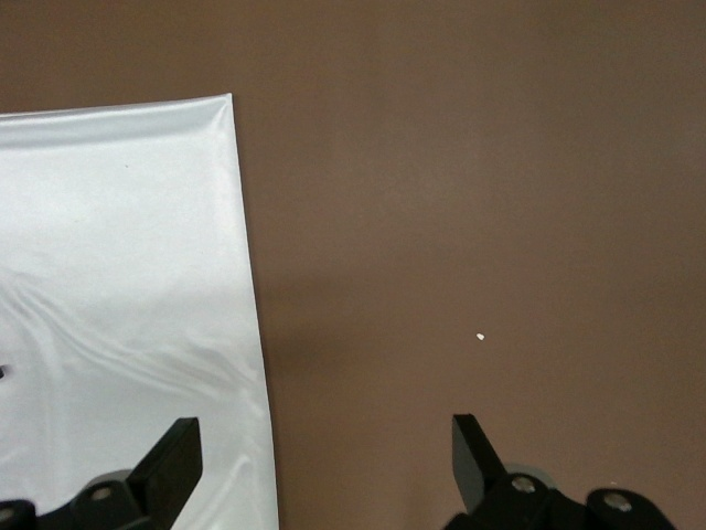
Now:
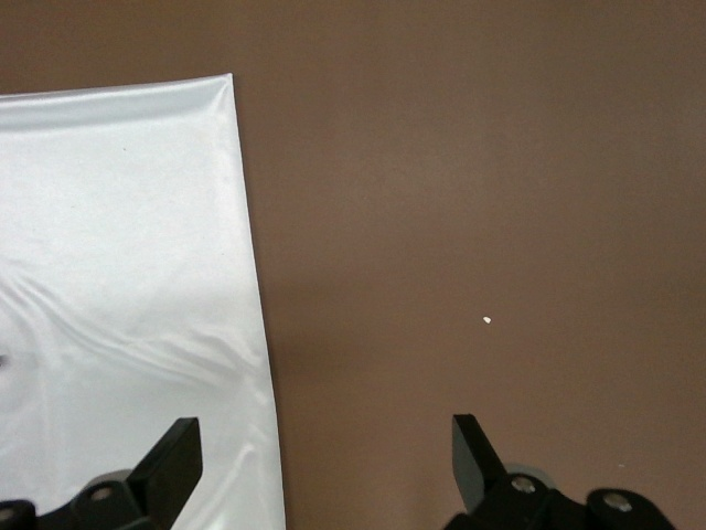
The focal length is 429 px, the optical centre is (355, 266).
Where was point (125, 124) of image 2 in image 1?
[127, 141]
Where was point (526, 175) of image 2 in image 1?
[520, 194]
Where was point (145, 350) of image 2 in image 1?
[144, 362]
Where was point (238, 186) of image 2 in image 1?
[237, 203]
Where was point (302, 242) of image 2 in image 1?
[299, 258]
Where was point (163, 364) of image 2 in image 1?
[162, 376]
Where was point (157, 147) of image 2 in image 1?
[158, 164]
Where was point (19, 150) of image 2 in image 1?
[25, 166]
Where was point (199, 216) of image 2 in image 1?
[198, 232]
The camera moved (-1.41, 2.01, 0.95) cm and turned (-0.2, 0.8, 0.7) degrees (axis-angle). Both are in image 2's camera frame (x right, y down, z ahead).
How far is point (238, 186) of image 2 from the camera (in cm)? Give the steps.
Match in image 1: (237, 203)
Lens distortion: small
Corrected for the turn = (237, 203) rotated by (0.2, -0.8, -0.7) degrees = (230, 203)
Disparity in y = 203 − 186 = 17 px
Pixels from centre = 203 − 266 = -63 px
Depth = (focal length × move down − pixels from centre × move ahead) ÷ disparity = (429 × 2.01 − (-63) × 0.95) ÷ 17 = (862.29 − (-59.85)) ÷ 17 = 922.14 ÷ 17 = 54.2 cm
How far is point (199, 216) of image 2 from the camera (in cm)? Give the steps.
Match in image 1: (198, 232)
Lens distortion: small
Corrected for the turn = (198, 232) rotated by (0.2, -0.8, -0.7) degrees = (191, 232)
Disparity in y = 232 − 216 = 16 px
Pixels from centre = 232 − 266 = -34 px
Depth = (focal length × move down − pixels from centre × move ahead) ÷ disparity = (429 × 2.01 − (-34) × 0.95) ÷ 16 = (862.29 − (-32.3)) ÷ 16 = 894.59 ÷ 16 = 55.9 cm
